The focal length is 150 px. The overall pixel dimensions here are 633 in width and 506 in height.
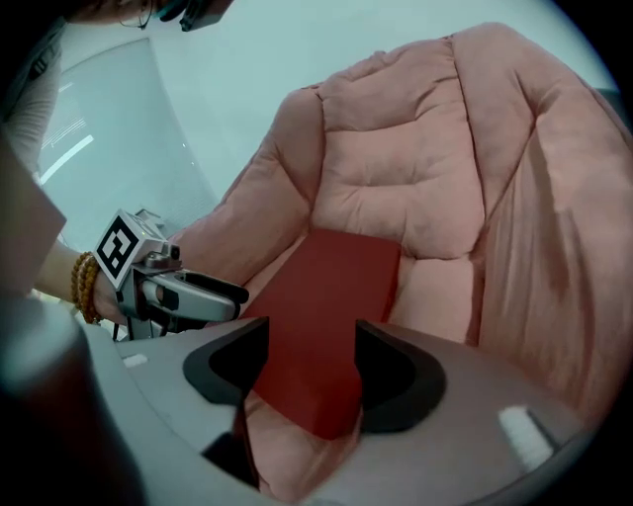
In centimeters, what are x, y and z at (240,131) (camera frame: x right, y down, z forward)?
(-47.0, -78.3, 77.8)

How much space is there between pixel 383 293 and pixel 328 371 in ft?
0.366

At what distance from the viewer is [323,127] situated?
357mm

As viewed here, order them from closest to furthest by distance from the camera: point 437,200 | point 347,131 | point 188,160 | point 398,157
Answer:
point 437,200 < point 398,157 < point 347,131 < point 188,160

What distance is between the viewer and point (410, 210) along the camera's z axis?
236 mm

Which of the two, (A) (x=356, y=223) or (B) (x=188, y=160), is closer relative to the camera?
(A) (x=356, y=223)

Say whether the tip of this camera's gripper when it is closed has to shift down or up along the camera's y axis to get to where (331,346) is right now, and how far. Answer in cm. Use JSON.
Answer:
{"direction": "down", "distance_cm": 5.1}

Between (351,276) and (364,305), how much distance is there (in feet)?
0.157

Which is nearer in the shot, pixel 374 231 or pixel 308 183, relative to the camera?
pixel 374 231

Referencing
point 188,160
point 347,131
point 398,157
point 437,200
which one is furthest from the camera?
point 188,160

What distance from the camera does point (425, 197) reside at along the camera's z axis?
214 mm

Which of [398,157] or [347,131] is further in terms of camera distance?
[347,131]

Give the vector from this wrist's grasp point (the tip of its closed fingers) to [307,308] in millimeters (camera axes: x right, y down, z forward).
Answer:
(1, 22, 77)

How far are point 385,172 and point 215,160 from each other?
52.09 inches

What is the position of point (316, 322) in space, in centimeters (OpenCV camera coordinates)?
(0.5, 8.7, 16.8)

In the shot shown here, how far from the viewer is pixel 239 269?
0.278 m

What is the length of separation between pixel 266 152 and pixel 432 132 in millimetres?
386

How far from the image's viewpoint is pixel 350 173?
321mm

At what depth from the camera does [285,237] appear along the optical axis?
346mm

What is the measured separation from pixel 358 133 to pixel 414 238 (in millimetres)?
288

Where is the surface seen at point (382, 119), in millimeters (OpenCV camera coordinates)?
(159, -298, 255)

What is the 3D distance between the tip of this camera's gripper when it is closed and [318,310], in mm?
77

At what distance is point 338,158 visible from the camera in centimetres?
33.0

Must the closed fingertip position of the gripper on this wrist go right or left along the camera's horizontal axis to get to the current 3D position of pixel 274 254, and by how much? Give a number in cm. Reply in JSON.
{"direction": "left", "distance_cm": 7.8}

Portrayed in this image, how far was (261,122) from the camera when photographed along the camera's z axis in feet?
2.116

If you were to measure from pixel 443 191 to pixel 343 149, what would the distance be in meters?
0.244

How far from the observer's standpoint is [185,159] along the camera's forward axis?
0.832 metres
